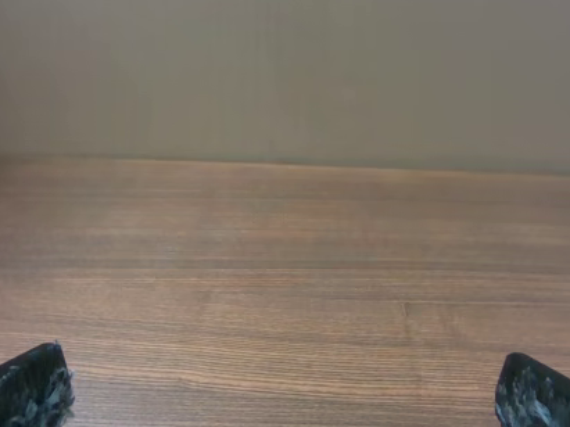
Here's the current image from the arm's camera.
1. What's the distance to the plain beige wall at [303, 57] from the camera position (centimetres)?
Looks like 56.9 centimetres.
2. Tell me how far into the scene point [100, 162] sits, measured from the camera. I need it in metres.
Depth: 0.628 metres.
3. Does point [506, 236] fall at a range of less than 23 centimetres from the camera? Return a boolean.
false
